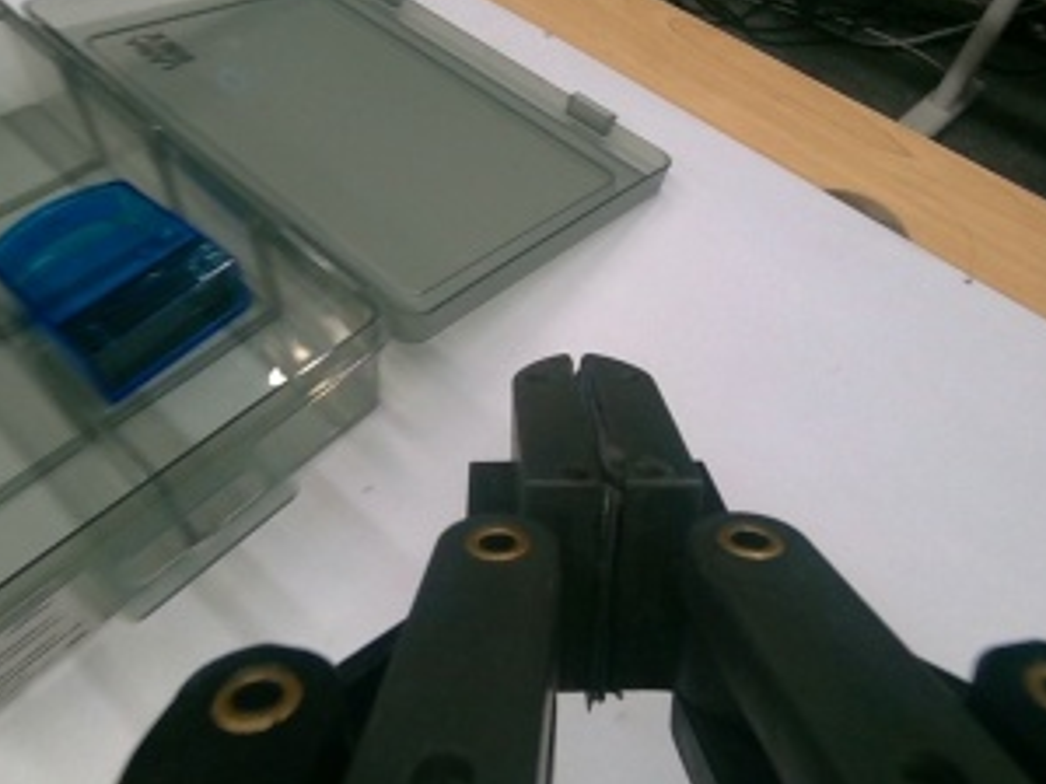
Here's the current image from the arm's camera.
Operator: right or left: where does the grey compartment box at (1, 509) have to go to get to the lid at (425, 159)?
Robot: right
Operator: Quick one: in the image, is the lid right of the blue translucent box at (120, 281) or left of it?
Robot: right
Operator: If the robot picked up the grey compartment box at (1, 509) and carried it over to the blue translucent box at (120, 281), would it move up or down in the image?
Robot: up
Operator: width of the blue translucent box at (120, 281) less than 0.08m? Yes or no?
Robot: yes
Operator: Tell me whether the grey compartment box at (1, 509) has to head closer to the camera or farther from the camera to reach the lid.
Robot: farther
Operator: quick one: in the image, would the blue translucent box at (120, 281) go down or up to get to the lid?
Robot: up
